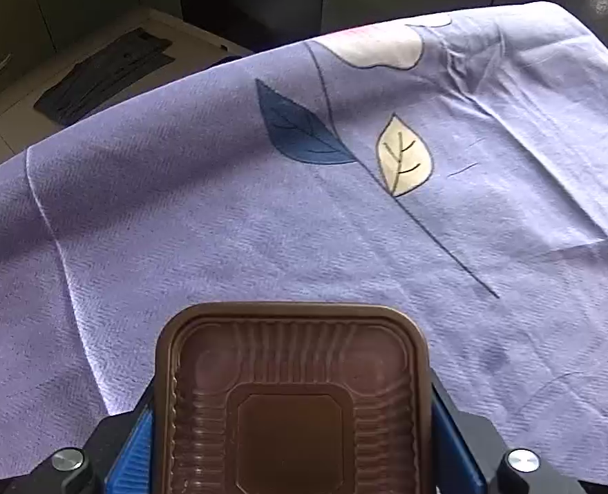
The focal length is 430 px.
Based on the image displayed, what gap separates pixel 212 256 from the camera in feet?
0.555

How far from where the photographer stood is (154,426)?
90 millimetres

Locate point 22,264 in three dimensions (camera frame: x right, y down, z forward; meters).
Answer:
(-0.124, 0.006, 0.157)

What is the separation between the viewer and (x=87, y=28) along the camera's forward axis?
1295 mm

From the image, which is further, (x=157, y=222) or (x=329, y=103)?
(x=329, y=103)

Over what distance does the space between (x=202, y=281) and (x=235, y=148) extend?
6.5 centimetres

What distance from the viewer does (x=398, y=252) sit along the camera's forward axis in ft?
0.577

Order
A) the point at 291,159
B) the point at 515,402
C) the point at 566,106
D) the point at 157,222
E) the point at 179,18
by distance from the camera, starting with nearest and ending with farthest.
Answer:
the point at 515,402 < the point at 157,222 < the point at 291,159 < the point at 566,106 < the point at 179,18

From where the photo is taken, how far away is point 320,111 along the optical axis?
202 mm

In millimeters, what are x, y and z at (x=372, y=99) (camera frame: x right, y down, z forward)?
(36, -78, 212)

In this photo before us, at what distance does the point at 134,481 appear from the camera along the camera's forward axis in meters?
0.074

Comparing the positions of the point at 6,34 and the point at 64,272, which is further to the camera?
the point at 6,34

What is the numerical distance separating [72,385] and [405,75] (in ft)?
0.722

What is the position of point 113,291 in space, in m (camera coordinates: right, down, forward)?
(-0.076, 0.017, 0.158)

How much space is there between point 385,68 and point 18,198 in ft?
0.634

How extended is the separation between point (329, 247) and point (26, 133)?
141.2 centimetres

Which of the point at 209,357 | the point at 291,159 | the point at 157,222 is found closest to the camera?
the point at 209,357

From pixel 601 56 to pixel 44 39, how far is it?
1.584m

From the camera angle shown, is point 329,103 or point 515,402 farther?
point 329,103

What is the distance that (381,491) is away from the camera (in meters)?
0.089

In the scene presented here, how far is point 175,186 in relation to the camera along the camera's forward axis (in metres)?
0.181

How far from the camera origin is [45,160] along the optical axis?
16.2 cm

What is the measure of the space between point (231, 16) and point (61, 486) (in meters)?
1.394
